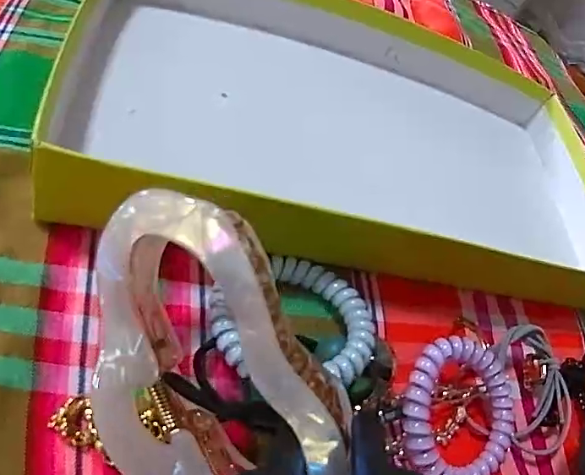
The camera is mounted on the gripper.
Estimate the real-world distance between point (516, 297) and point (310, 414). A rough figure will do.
Estimated: 16 cm.

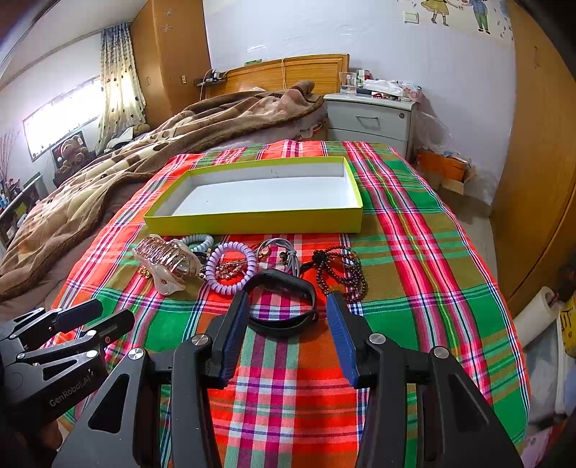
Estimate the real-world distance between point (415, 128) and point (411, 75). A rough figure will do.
Estimated: 40 cm.

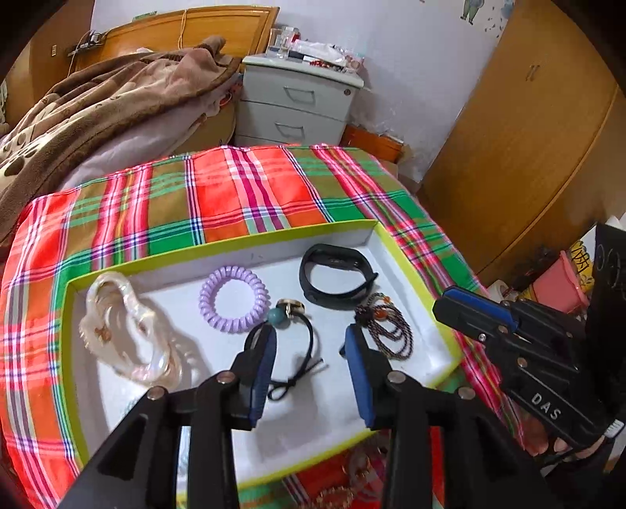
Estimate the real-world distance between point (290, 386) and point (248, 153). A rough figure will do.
Estimated: 28 cm.

